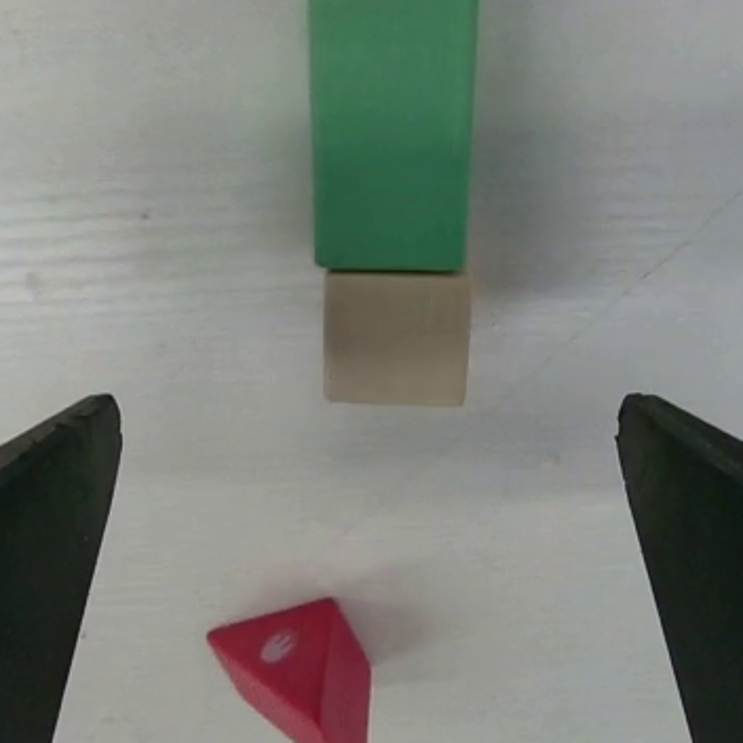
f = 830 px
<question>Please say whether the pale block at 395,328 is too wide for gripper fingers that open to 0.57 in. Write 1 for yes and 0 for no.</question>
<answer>1</answer>
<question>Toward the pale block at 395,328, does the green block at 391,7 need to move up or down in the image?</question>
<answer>down</answer>
